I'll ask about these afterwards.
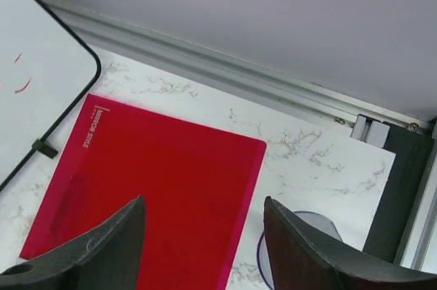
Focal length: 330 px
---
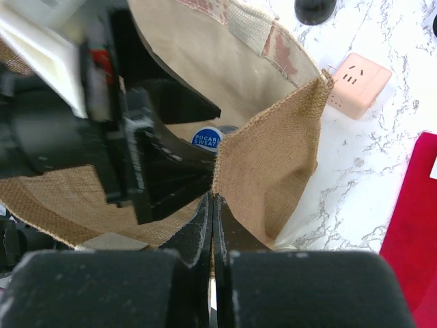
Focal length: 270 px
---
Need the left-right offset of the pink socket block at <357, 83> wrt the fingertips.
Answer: Right by 0.176 metres.
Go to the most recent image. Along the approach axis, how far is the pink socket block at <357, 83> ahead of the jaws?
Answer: Approx. 0.205 metres.
